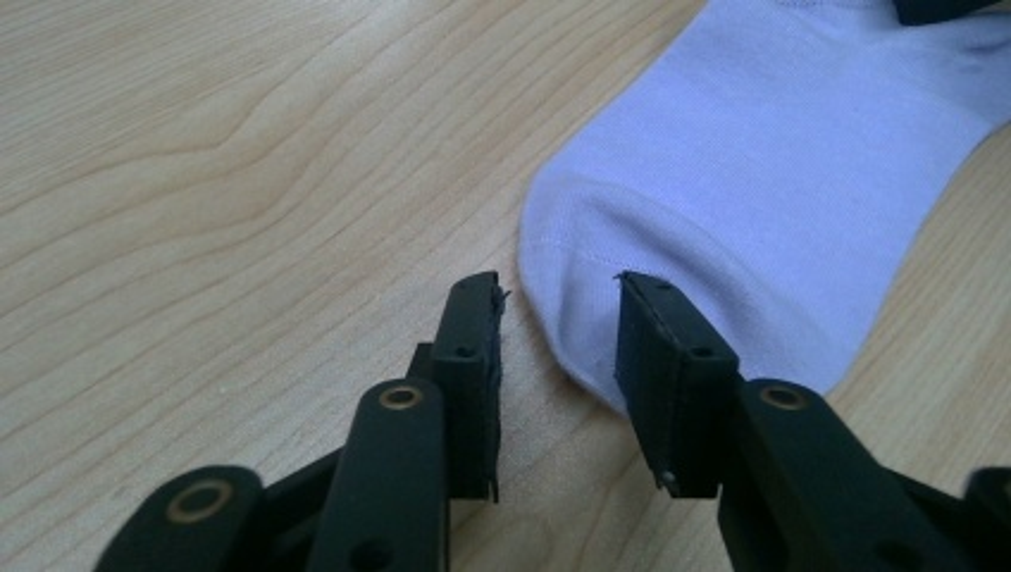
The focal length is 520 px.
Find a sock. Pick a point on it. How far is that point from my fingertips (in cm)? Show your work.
Where the fingertips would meet: at (549, 320), depth ~ 11.4 cm
Sock: at (745, 184), depth ~ 12.2 cm
Forward = object depth - fingertip depth = 12.2 - 11.4 = 0.8 cm
Right of the fingertips ~ 4.7 cm
Down from the fingertips ~ -3.2 cm
Total distance = sqrt(forward**2 + right**2 + down**2) = sqrt(0.8**2 + 4.7**2 + (-3.2)**2) = 5.7 cm
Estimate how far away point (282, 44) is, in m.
0.145
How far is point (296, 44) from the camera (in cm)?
14.6
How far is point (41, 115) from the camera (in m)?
0.130
